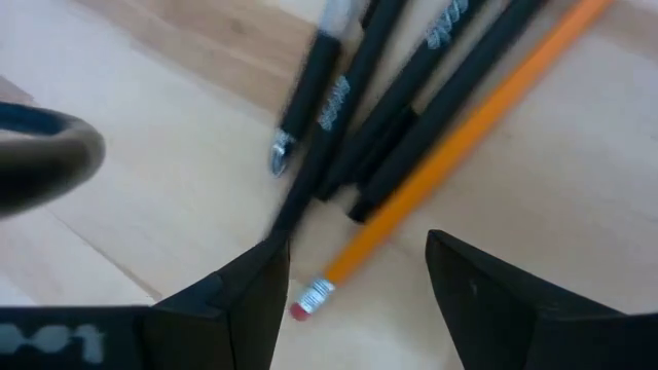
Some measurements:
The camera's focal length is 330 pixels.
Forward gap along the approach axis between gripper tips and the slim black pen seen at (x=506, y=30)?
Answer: 1.7cm
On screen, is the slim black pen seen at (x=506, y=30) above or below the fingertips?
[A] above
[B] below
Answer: [A]
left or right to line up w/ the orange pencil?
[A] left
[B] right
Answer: [B]
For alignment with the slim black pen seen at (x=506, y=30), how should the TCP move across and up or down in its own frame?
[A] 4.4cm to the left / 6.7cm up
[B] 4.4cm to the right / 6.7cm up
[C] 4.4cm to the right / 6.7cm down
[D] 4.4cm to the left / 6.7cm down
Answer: [B]
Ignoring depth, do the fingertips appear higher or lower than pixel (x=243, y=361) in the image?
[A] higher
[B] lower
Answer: [A]
